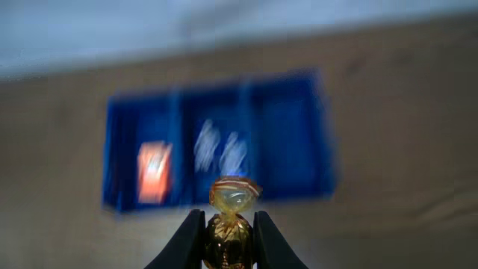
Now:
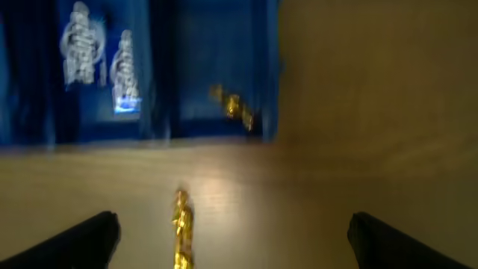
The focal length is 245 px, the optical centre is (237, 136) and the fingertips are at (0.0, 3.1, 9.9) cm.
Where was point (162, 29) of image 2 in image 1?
[258, 130]
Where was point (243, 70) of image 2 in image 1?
[306, 153]
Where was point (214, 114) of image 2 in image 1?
[291, 181]
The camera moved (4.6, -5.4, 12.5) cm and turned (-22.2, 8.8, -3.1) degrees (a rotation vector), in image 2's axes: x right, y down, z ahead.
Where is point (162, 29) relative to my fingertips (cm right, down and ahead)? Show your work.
Match in image 1: (258, 130)
Lens distortion: small
With the camera's turn undone = (258, 130) rotated by (22.2, -8.8, 3.1) degrees = (223, 29)
Parallax in x = 223 - 162 = 61 px
Pixels from centre = 223 - 237 = -14 px
Depth = (focal length * move right - pixels from centre * move ahead) / parallax = (245 * 4.6 - (-14) * 12.5) / 61 = (1127 - (-175)) / 61 = 1302 / 61 = 21.3 cm
Right of the camera = (x - centre x) * depth / focal length = (162 - 237) * 21.3 / 245 = -6.5 cm
Down from the camera = (y - centre y) * depth / focal length = (29 - 136) * 21.3 / 245 = -9.3 cm
From the fingertips = (right, down, depth) - fingertips = (-6.5, -9.3, 21.3) - (0.0, 3.1, 9.9) = (-6.5, -12.4, 11.4) cm
Is that point where the fingertips would close? no
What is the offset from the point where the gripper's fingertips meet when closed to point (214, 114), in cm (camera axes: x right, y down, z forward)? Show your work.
Match in image 1: (291, 181)
Lens distortion: small
With the camera's turn undone = (291, 181) rotated by (22.2, -8.8, 3.1) degrees = (252, 87)
Parallax in x = 252 - 214 = 38 px
Pixels from centre = 252 - 237 = 15 px
Depth = (focal length * move right - pixels from centre * move ahead) / parallax = (245 * 4.6 - 15 * 12.5) / 38 = (1127 - 187.5) / 38 = 939.5 / 38 = 24.7 cm
Right of the camera = (x - centre x) * depth / focal length = (214 - 237) * 24.7 / 245 = -2.3 cm
Down from the camera = (y - centre y) * depth / focal length = (114 - 136) * 24.7 / 245 = -2.2 cm
From the fingertips = (right, down, depth) - fingertips = (-2.3, -2.2, 24.7) - (0.0, 3.1, 9.9) = (-2.3, -5.3, 14.8) cm
Is that point where the fingertips would close? no
